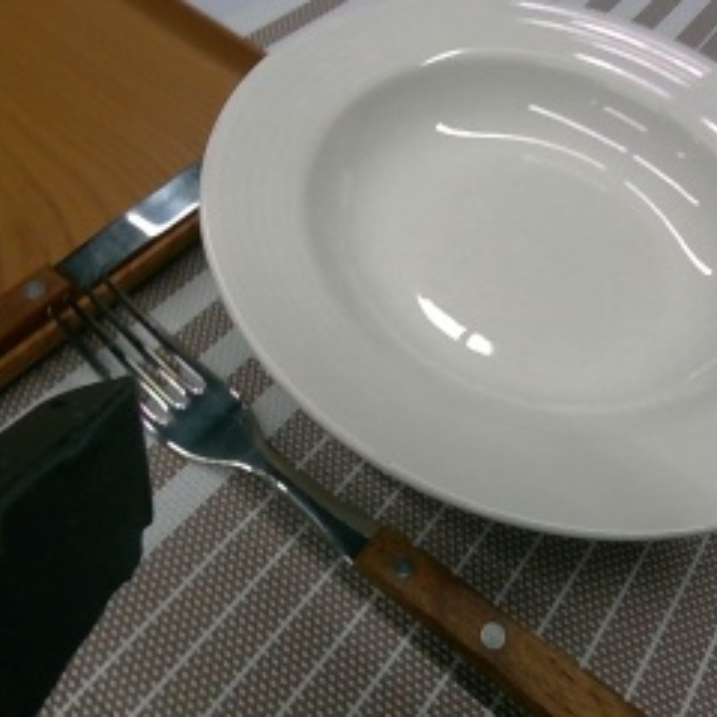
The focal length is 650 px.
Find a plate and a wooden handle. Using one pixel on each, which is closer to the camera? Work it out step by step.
Plate: at (548, 258), depth ≈ 22.3 cm
Wooden handle: at (533, 670), depth ≈ 14.9 cm
Compare the depths: 14.9 < 22.3
Closer to the camera: wooden handle
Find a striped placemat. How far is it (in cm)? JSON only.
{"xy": [243, 631], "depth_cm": 15.6}
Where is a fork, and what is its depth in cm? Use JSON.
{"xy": [195, 416], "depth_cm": 18.1}
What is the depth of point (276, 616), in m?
0.159
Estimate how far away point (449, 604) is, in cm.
15.5
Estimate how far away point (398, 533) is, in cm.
16.4
